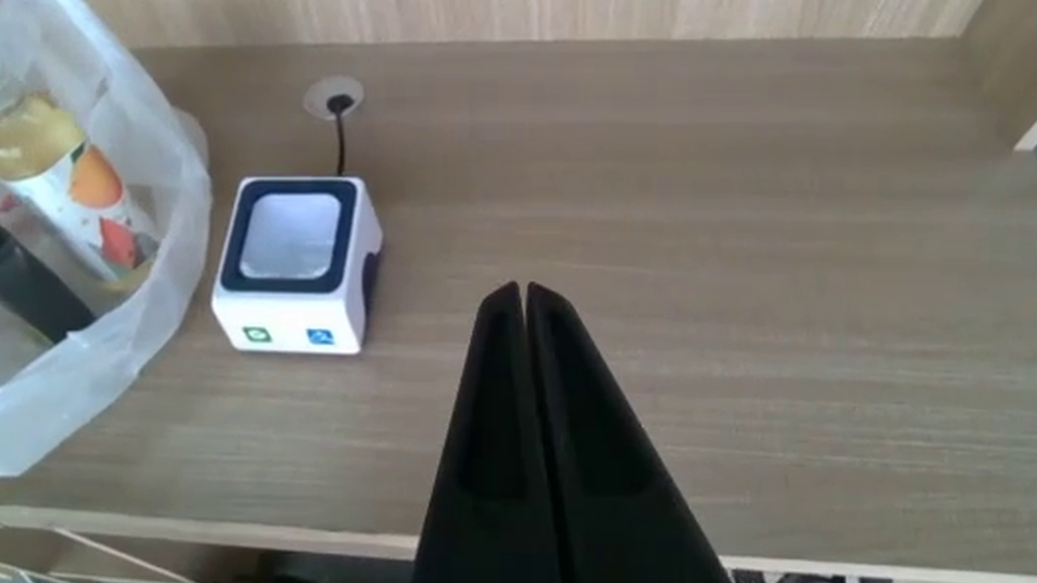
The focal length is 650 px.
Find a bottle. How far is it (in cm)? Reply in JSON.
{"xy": [24, 136], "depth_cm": 40.8}
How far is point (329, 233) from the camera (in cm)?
44.0
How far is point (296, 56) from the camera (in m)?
0.622
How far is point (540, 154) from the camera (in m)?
0.542
